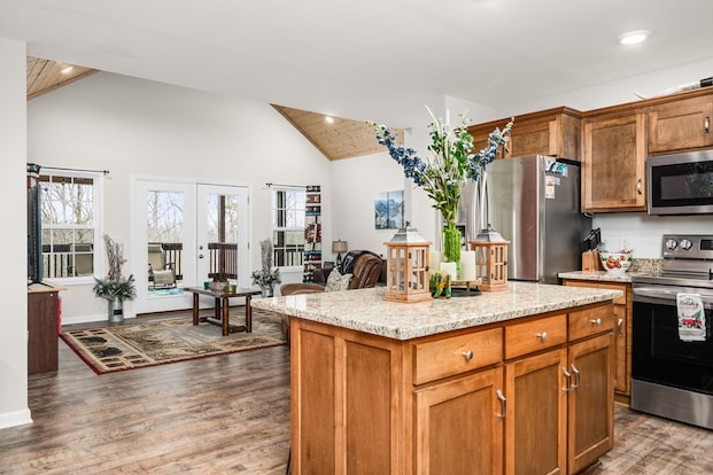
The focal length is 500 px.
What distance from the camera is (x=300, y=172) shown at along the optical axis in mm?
9049

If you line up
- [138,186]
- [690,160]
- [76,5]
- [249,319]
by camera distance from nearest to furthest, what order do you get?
[76,5] < [690,160] < [249,319] < [138,186]

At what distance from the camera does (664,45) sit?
3310 millimetres

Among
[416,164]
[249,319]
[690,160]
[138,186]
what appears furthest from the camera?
[138,186]

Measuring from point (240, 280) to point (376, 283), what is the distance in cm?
325

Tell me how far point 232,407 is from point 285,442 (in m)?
0.72

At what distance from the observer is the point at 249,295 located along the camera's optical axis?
599 cm

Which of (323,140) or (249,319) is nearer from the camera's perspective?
(249,319)

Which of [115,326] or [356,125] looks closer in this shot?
[115,326]

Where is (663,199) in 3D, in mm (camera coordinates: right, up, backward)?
(2119, 266, -3468)

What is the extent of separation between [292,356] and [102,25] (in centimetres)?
229

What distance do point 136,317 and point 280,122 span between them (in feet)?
12.9

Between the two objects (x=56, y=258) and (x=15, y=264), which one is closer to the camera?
(x=15, y=264)

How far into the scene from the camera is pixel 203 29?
303 cm

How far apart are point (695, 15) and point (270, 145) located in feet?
22.1

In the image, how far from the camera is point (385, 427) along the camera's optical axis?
1697 millimetres

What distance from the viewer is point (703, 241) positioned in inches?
135

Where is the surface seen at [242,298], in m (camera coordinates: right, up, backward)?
(-1.86, -1.00, -8.27)

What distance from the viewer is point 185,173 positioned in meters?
7.75

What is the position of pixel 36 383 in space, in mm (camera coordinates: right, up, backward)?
(-2535, -1158, -4019)

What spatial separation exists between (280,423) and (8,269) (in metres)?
1.93

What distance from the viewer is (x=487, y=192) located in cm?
400

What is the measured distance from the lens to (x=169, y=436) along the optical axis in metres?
2.97
